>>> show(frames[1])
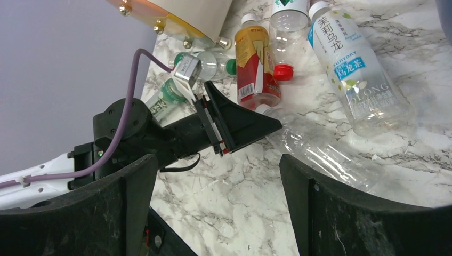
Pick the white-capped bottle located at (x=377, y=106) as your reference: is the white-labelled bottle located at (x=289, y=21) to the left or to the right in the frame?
left
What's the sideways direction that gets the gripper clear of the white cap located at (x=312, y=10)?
left
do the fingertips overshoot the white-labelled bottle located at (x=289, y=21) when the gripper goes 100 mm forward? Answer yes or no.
no
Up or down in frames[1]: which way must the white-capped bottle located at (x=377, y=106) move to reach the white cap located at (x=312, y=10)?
up
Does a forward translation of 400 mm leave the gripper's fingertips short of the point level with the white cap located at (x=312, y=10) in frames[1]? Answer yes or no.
no
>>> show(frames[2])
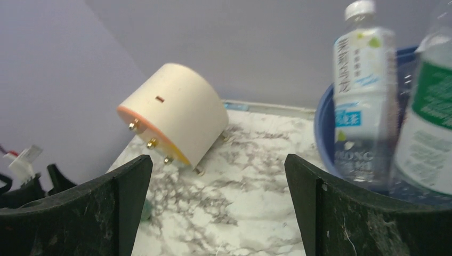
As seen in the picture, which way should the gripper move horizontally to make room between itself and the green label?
left
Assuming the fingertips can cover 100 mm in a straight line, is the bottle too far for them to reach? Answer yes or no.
yes
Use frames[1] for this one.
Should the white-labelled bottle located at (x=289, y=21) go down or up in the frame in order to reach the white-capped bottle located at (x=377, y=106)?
down
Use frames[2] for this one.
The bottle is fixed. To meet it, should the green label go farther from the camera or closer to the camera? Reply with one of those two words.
farther
